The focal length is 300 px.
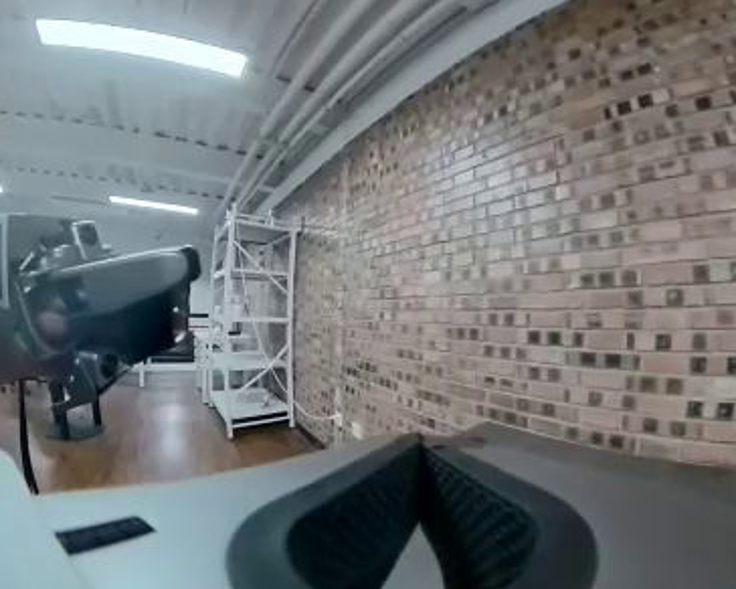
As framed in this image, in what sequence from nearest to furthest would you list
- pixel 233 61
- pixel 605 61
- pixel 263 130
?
pixel 605 61 < pixel 233 61 < pixel 263 130

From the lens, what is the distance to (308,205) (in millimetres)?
2802

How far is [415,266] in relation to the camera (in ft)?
4.865

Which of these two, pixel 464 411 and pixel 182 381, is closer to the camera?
pixel 464 411

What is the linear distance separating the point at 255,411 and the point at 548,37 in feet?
10.756

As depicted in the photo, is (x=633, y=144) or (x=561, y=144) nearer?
(x=633, y=144)

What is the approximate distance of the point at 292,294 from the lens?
2913 millimetres

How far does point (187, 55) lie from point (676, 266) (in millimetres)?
2262

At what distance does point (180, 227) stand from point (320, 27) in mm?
4856

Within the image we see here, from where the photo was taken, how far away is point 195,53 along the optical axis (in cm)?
125.2

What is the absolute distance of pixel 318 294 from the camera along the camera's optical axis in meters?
2.468

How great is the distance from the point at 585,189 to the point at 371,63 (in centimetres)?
142.7

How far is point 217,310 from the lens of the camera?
3452mm

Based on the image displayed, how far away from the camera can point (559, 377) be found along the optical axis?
851 mm

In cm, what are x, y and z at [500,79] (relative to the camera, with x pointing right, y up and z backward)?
(54.9, 93.9, -106.1)

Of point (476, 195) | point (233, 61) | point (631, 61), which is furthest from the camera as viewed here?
point (233, 61)

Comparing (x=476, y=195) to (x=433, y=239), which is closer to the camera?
(x=476, y=195)

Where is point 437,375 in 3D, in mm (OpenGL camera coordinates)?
(308, -369, -1324)

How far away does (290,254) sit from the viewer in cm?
293.5

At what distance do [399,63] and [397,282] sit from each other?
4.816 feet

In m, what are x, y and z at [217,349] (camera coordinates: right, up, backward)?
(-1.735, -0.628, -3.388)

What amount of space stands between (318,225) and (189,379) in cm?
354.4

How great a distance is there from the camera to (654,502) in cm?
37.5
